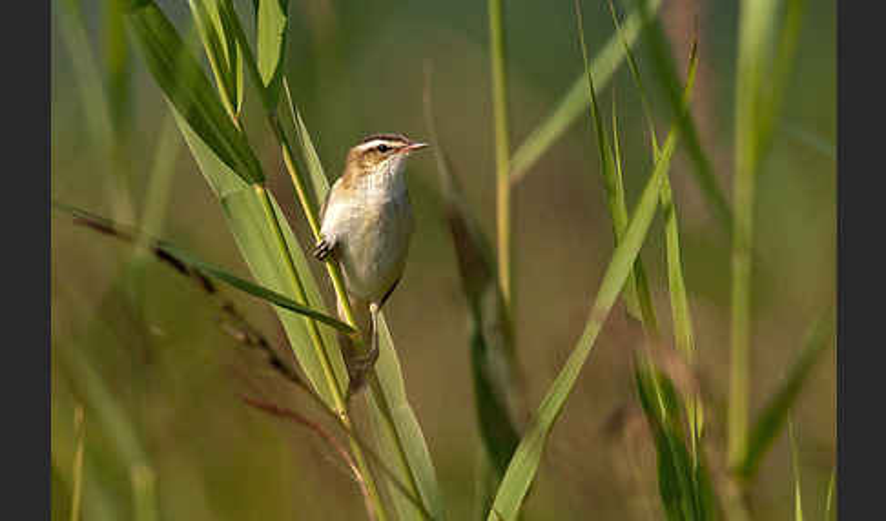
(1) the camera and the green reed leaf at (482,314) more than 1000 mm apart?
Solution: no
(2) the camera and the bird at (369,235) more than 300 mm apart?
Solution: yes
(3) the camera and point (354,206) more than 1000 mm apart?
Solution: no
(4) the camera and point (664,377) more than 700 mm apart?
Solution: no
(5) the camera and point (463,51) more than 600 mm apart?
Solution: yes
